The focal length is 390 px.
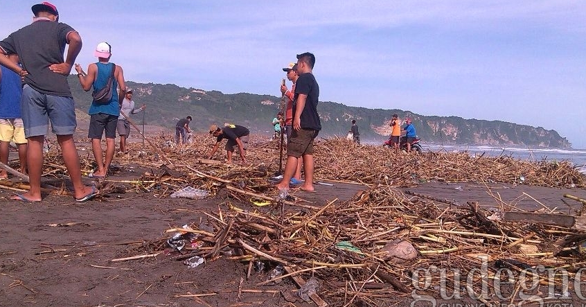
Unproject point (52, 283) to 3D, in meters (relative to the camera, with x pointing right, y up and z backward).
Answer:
(-1.48, -0.80, -2.43)

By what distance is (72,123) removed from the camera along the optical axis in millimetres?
4384

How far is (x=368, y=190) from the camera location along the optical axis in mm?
4243

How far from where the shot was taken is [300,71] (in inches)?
241

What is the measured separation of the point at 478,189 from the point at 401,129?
8.55 meters

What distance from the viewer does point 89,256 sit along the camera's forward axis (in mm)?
2871

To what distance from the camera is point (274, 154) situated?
11.9 metres

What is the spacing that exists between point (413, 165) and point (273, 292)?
788cm

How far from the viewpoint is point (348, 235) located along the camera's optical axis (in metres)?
3.21

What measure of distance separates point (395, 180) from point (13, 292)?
5.90 metres

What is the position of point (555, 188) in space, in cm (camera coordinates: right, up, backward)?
(573, -77, -865)

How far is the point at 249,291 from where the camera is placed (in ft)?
8.09

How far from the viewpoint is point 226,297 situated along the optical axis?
7.90ft

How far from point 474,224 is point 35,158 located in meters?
4.49

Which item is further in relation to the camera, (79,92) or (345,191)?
(79,92)

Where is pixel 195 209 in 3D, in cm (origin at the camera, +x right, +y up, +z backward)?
(-110, -63, -445)

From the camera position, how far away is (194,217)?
13.4 ft

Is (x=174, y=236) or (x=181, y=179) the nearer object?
(x=174, y=236)

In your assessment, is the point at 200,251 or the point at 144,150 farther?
the point at 144,150

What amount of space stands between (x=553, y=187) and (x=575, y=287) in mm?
7290

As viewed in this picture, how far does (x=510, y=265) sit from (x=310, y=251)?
149 cm

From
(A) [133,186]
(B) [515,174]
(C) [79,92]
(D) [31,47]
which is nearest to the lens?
(D) [31,47]

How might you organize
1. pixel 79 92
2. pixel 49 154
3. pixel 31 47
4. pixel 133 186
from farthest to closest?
pixel 79 92
pixel 49 154
pixel 133 186
pixel 31 47
